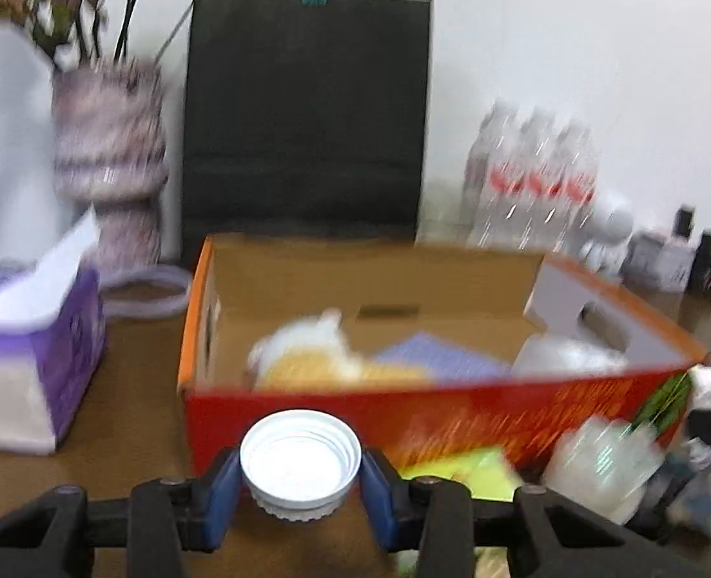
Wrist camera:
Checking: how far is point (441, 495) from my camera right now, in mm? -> 96 mm
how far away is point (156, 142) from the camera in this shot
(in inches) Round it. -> 19 in
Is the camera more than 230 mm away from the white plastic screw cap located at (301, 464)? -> Nope
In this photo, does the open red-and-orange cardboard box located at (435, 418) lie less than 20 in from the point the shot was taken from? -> Yep
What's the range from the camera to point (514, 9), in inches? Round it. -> 23 in
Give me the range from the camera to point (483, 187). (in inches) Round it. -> 24 in
